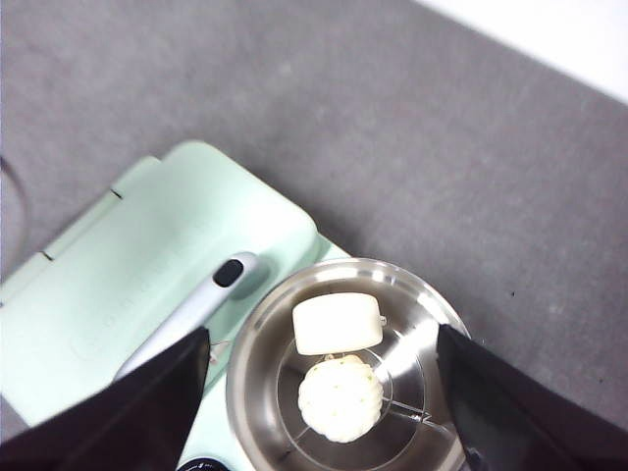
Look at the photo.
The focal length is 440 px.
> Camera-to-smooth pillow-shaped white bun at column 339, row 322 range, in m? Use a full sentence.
From the lens, the smooth pillow-shaped white bun at column 339, row 322 is about 0.30 meters away.
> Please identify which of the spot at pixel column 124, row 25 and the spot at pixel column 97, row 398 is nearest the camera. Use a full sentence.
Measured from the camera, the closer of the spot at pixel column 124, row 25 and the spot at pixel column 97, row 398 is the spot at pixel column 97, row 398.
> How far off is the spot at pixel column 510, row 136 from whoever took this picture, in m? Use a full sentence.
Measured from the camera, the spot at pixel column 510, row 136 is 0.52 meters away.
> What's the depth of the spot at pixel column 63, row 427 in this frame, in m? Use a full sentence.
From where the picture was taken, the spot at pixel column 63, row 427 is about 0.07 meters away.
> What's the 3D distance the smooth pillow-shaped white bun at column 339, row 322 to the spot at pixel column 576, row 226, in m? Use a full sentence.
The real-world distance between the smooth pillow-shaped white bun at column 339, row 322 and the spot at pixel column 576, row 226 is approximately 0.31 meters.
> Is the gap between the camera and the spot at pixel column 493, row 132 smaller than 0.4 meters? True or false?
false
